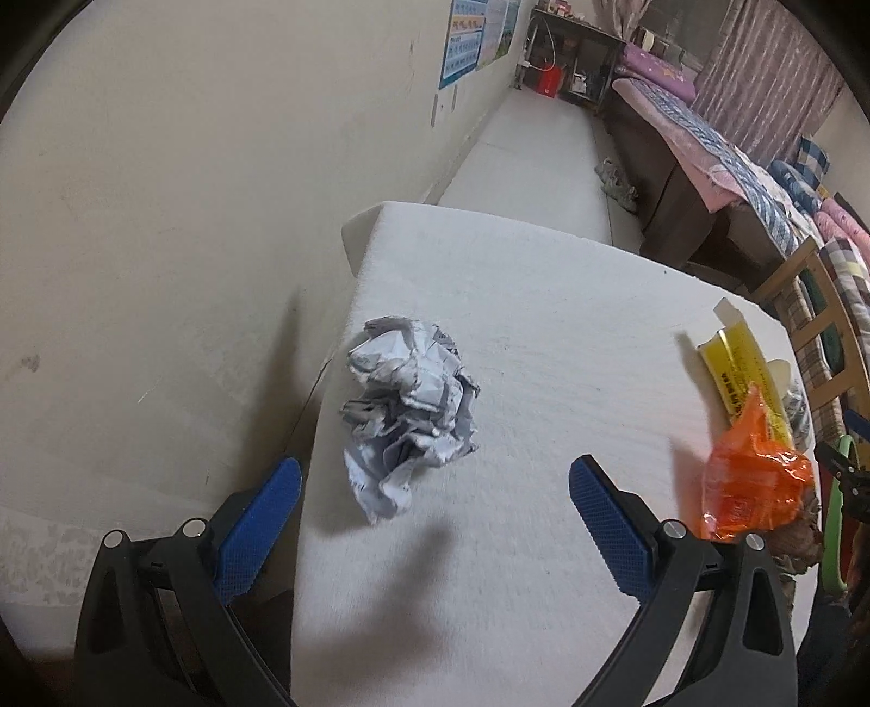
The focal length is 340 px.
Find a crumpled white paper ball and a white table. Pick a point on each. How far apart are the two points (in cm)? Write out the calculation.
Crumpled white paper ball: at (411, 403), depth: about 10.9 cm
White table: at (544, 305), depth: about 20.9 cm
Offset across the image: about 9.4 cm
Depth offset = 20.9 - 10.9 = 10.0 cm
Straight-line distance = sqrt(offset across the image^2 + depth offset^2) = sqrt(9.4^2 + 10.0^2) = 13.7 cm
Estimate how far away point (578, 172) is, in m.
1.181
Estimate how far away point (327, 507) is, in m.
0.140
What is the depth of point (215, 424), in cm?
29.2
